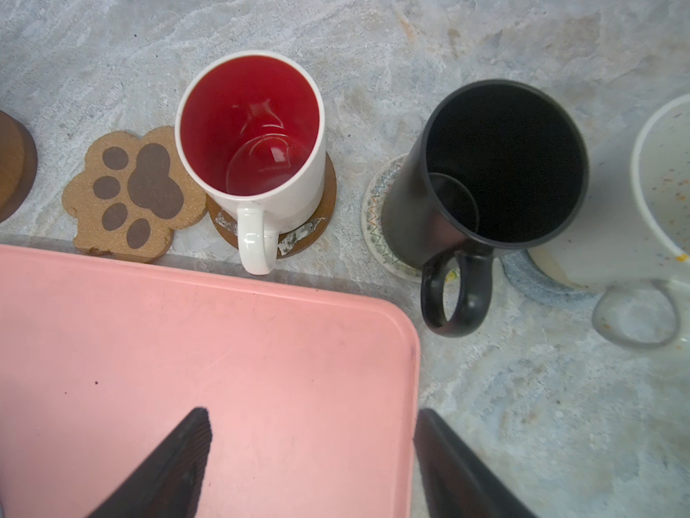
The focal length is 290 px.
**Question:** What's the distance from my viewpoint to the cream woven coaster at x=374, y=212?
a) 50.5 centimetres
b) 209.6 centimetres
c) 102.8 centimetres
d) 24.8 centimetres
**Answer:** d)

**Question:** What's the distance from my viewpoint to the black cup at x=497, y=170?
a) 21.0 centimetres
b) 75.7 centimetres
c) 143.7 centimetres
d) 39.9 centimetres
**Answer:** a)

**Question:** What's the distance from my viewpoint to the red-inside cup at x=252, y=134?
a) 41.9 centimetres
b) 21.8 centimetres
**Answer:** b)

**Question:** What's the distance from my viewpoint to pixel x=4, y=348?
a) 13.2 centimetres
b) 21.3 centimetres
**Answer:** b)

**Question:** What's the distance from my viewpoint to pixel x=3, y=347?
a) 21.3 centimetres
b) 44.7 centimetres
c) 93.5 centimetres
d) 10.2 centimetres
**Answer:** a)

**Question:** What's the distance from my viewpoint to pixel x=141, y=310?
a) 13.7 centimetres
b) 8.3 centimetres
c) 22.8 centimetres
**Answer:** c)

